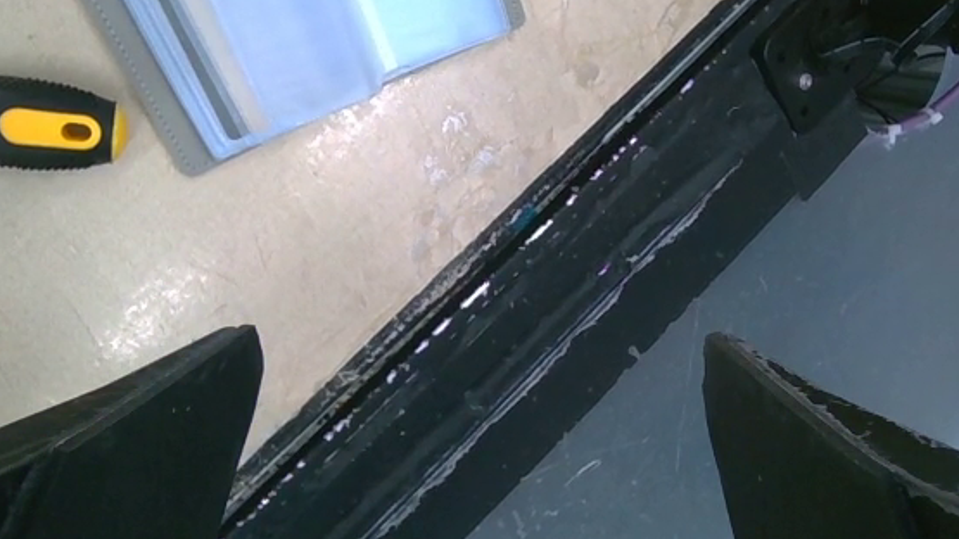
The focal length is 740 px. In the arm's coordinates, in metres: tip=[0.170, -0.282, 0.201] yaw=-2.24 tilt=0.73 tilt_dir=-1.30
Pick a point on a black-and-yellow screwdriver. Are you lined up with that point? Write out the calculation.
Black-and-yellow screwdriver: pixel (9, 121)
Spot straight below the gripper: (280, 169)
Gap right in the image ≈ -0.089 m
Gap up in the image ≈ 0.029 m
Image right, in the arm's axes = (cos(yaw), sin(yaw)) = (cos(-2.24), sin(-2.24)) = (-0.620, -0.784)
Image up, in the arm's axes = (-sin(yaw), cos(yaw)) = (0.784, -0.620)
Move = gap right × image right + gap up × image up = -0.089 × (-0.620, -0.784) + 0.029 × (0.784, -0.620) = (0.078, 0.052) m
New position = tip + move = (0.170, -0.282) + (0.078, 0.052) = (0.248, -0.230) m
Distance to move = √(0.078² + 0.052²) = 0.094 m
Lined up (within 0.02 m)? 0.094 ≥ 0.02, so no
